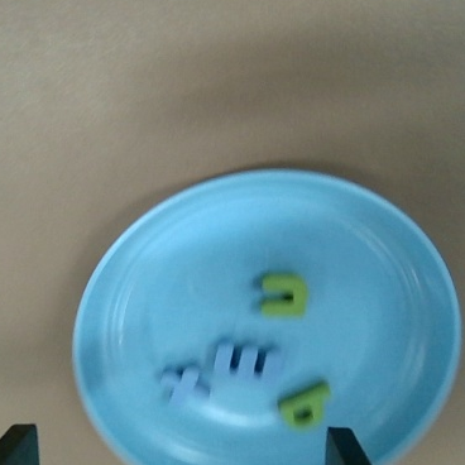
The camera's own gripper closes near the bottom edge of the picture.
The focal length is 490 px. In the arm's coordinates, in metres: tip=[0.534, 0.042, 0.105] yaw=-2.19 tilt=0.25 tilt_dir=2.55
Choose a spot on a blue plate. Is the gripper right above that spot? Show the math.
Blue plate: pixel (173, 295)
Where the gripper would land: (191, 314)
Gap right in the image ≈ -0.010 m
Gap up in the image ≈ 0.012 m
Image right, in the arm's axes = (cos(yaw), sin(yaw)) = (cos(-2.19), sin(-2.19)) = (-0.580, -0.814)
Image up, in the arm's axes = (-sin(yaw), cos(yaw)) = (0.814, -0.580)
Move = gap right × image right + gap up × image up = -0.010 × (-0.580, -0.814) + 0.012 × (0.814, -0.580) = (0.016, 0.001) m
Goal = tip + move = (0.534, 0.042) + (0.016, 0.001) = (0.550, 0.043) m
Distance to move = √(0.016² + 0.001²) = 0.016 m
Lined up (within 0.02 m)? 0.016 < 0.02, so yes
